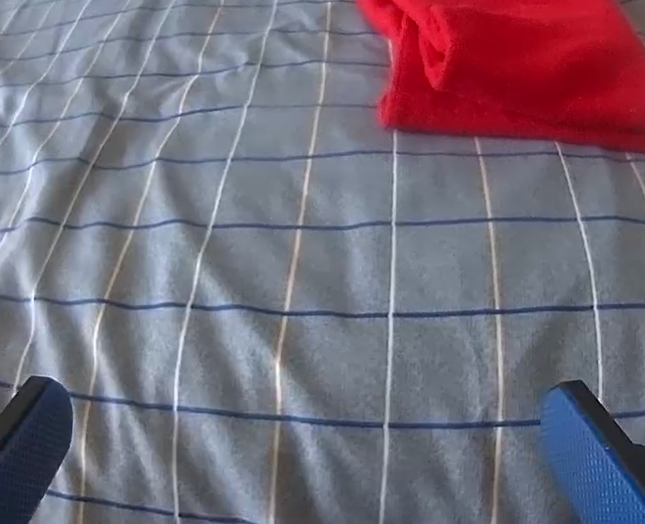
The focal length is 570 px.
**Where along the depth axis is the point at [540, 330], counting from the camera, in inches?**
It's roughly 9.5 in from the lens.

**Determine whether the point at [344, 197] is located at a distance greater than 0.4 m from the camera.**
no

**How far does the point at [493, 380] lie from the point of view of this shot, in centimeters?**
I'd estimate 23.3 cm.

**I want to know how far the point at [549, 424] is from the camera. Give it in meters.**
Around 0.108 m.

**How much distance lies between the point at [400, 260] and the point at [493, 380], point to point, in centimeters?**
My estimate is 7.4 cm.

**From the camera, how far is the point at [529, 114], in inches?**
It's roughly 11.8 in from the lens.

